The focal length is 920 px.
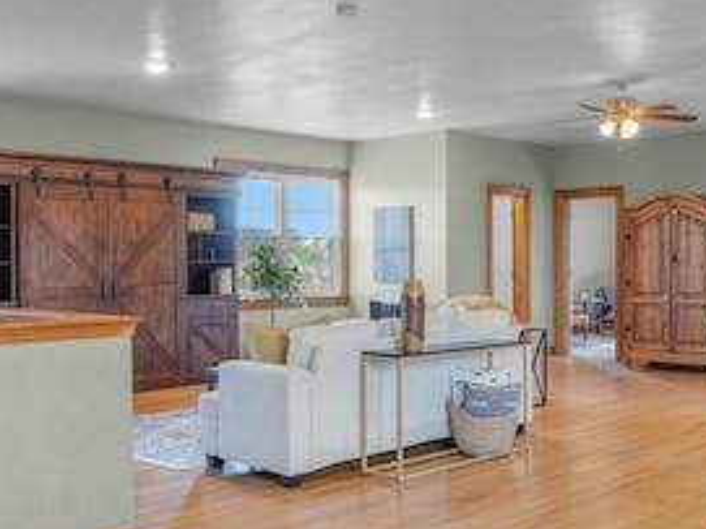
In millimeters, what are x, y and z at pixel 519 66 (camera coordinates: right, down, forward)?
(1195, -1406, 6527)

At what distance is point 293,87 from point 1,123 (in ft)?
8.32

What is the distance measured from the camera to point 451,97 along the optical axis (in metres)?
7.81

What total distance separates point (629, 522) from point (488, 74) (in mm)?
3675

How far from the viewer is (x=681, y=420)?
6867mm

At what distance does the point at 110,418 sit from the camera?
404cm

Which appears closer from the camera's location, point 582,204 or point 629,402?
point 629,402

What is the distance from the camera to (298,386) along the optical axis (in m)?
5.10

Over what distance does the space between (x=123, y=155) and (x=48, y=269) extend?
4.99 ft

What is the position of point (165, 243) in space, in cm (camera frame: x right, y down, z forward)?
(-169, -19, 853)

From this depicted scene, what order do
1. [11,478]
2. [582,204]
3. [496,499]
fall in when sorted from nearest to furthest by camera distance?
[11,478] → [496,499] → [582,204]

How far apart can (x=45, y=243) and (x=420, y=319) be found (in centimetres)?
376

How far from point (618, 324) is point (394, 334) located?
18.3ft

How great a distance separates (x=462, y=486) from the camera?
5.08 meters

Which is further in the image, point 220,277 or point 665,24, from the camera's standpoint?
point 220,277

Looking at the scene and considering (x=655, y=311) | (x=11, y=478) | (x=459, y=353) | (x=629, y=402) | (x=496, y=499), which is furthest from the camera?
(x=655, y=311)

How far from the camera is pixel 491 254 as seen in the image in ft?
34.7

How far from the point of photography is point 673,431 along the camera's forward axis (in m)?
6.47

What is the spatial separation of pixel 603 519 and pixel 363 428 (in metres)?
1.56

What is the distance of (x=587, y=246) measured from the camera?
14955 mm

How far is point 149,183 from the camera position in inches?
332

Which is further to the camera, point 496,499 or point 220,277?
point 220,277

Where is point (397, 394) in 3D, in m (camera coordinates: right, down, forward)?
(0.27, 0.77, 5.40)
